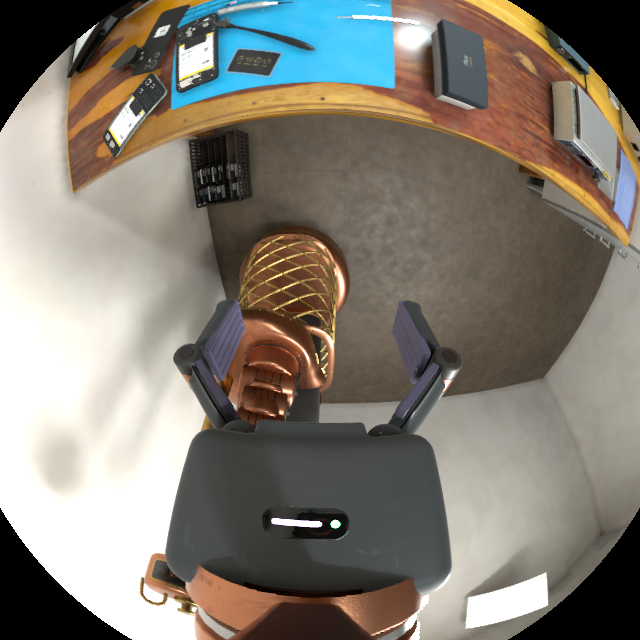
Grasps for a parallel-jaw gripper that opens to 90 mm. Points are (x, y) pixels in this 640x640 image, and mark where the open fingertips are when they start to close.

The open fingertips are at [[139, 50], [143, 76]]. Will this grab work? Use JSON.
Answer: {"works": false, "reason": "finger_hits_object"}

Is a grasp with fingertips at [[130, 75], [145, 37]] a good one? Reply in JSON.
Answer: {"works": true}

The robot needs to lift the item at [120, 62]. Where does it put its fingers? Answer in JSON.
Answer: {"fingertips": [[117, 76], [146, 41]]}

